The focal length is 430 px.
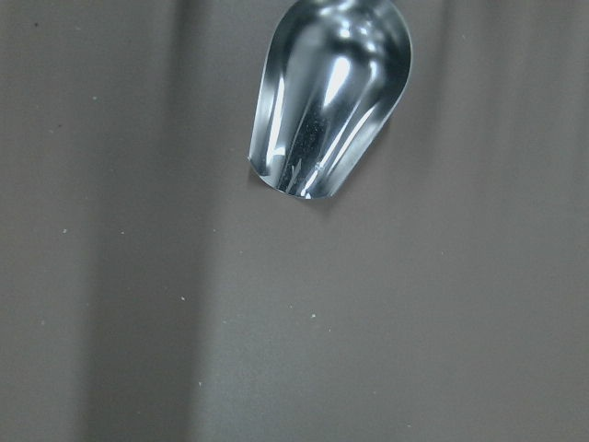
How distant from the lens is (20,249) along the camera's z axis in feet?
1.055

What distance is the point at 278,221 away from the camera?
1.078 feet

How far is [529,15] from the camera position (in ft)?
1.069

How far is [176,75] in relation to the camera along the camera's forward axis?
31.9 centimetres

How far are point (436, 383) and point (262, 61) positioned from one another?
287 mm

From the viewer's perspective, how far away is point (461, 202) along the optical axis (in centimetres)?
33.3

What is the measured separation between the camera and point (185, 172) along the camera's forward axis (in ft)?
1.061

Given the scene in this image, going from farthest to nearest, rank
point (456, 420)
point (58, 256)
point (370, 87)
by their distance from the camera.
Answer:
point (456, 420) > point (58, 256) > point (370, 87)

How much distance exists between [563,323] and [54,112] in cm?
42.9

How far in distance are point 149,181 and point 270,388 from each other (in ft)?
0.610

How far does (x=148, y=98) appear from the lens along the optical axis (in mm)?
319

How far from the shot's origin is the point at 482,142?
0.330 metres

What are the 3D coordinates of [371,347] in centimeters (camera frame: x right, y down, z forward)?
(6.0, 10.1, 33.7)

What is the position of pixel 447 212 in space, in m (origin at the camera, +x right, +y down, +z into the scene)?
(0.119, -0.006, 0.333)

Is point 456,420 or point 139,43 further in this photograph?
point 456,420

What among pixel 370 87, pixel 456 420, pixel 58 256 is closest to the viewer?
pixel 370 87

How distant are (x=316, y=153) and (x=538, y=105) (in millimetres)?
180

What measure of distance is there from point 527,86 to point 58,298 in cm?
39.7

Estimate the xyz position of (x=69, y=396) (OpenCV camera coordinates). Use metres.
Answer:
(-0.176, 0.137, 0.330)

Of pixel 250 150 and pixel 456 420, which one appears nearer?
pixel 250 150

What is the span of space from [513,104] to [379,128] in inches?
4.49

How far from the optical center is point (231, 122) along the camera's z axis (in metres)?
0.323

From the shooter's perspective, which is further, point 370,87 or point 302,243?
point 302,243
